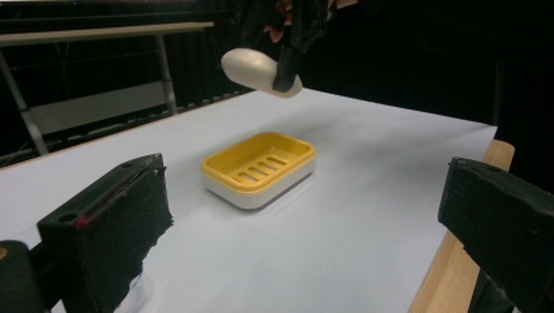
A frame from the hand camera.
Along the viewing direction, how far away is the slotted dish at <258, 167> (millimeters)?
The camera is 371 millimeters from the slotted dish at <258, 167>.
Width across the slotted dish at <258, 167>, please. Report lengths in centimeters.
Close to 13.6 centimeters.
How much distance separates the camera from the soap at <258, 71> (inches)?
Around 9.8 inches.
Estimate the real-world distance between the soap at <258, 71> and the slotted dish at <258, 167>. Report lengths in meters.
The distance is about 0.151 meters.
